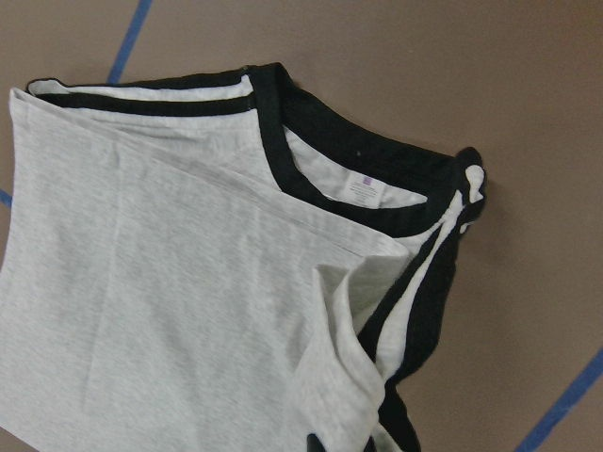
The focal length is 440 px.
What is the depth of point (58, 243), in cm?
36.5
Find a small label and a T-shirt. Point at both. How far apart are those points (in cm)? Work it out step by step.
Small label: at (363, 190), depth ≈ 29.8 cm
T-shirt: at (227, 273), depth ≈ 32.6 cm
Offset in the image plane ≈ 11.5 cm
Depth offset = 32.6 - 29.8 = 2.8 cm
Straight-line distance = √(offset in the image plane² + depth offset²) = √(11.5² + 2.8²) = 11.8 cm
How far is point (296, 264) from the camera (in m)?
0.31
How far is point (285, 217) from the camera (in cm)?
31.1
